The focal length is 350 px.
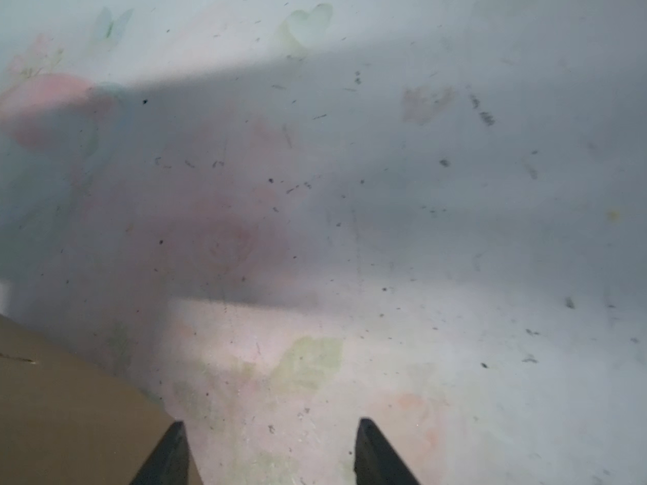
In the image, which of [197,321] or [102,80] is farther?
[102,80]

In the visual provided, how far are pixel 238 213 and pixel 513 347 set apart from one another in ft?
0.579

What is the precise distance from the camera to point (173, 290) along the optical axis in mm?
240

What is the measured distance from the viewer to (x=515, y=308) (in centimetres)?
20.1

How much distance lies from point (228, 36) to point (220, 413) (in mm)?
264

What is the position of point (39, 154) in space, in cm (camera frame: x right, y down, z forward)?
(-27.2, -7.9, 29.3)

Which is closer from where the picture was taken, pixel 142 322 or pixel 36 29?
pixel 142 322

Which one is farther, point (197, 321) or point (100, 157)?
point (100, 157)

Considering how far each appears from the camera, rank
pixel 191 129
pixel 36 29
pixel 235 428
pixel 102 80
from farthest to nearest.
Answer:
pixel 36 29 → pixel 102 80 → pixel 191 129 → pixel 235 428

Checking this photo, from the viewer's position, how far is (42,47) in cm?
31.7

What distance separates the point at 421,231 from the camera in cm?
21.6

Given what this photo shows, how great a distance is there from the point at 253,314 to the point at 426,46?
0.645 feet

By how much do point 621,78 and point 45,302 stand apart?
16.35 inches

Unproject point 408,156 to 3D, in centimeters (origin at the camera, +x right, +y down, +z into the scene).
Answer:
(5.0, -4.9, 22.5)

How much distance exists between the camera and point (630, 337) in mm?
191

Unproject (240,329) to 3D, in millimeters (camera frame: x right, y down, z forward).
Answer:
(-56, 54, 226)

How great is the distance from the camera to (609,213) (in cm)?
20.1

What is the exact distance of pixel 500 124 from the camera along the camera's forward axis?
219mm

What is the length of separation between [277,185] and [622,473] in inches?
8.69

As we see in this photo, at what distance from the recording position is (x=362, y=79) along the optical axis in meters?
0.240

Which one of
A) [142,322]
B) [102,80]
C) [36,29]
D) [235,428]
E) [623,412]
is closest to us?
[623,412]

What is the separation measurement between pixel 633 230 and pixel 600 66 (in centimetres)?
8.5

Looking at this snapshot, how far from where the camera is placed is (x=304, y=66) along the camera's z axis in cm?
25.0
